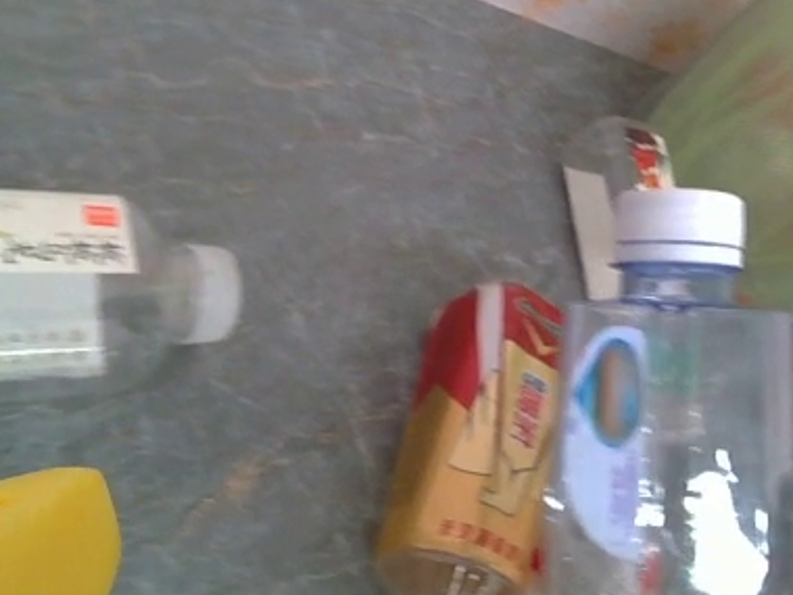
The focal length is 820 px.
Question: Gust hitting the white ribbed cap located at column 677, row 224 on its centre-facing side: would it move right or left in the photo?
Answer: right

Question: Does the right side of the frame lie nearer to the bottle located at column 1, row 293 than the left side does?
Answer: no

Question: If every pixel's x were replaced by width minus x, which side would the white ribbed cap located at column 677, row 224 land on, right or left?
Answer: left

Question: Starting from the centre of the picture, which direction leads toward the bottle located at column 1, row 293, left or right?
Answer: left

